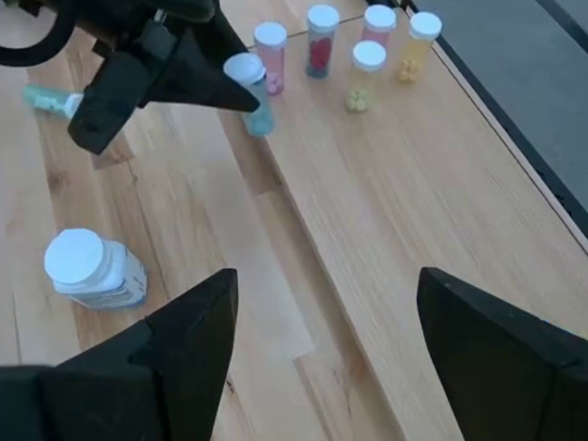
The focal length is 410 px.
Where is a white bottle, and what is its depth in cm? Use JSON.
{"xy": [95, 271], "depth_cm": 26.9}
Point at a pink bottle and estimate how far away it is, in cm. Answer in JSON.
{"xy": [268, 33], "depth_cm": 33.0}
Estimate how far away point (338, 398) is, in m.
0.32
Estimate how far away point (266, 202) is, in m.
0.39
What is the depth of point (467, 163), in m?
0.35
